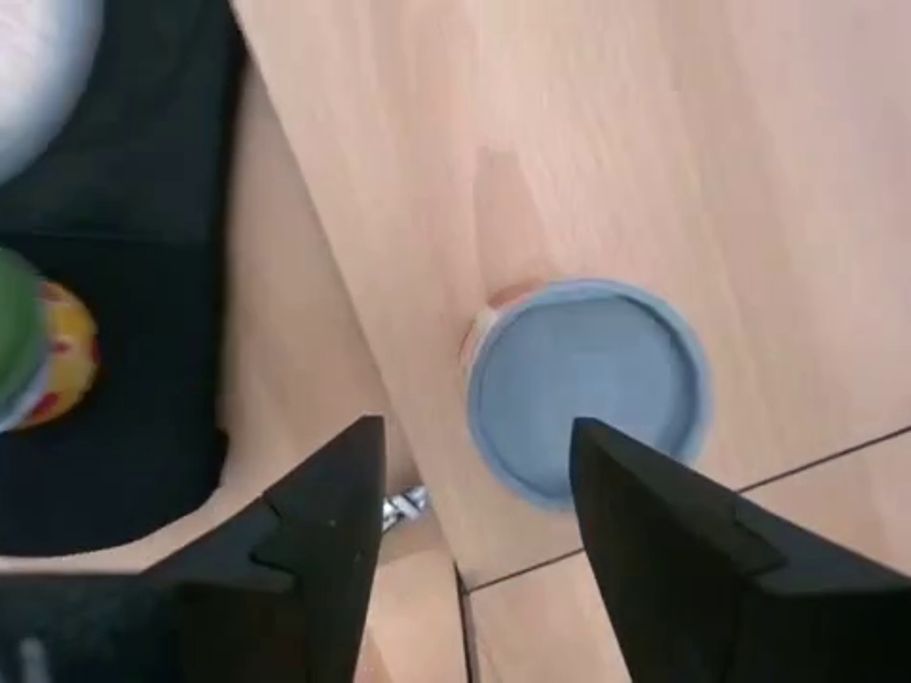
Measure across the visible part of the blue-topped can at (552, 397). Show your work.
Real size ≈ 6.3 cm
Edges: (468, 406), (706, 382)
Apparent size = √((706 - 468)² + (406 - 382)²) = 239 px
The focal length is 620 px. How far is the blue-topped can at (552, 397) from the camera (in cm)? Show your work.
Distance from the camera = focal length · real size / apparent size = 620 · 6.3 / 239 = 16.3 cm
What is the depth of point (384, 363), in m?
0.220
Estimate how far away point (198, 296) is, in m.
0.246
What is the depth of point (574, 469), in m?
0.100
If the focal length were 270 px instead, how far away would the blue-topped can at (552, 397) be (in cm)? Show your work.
Distance from the camera = focal length · real size / apparent size = 270 · 6.3 / 239 = 7.1 cm
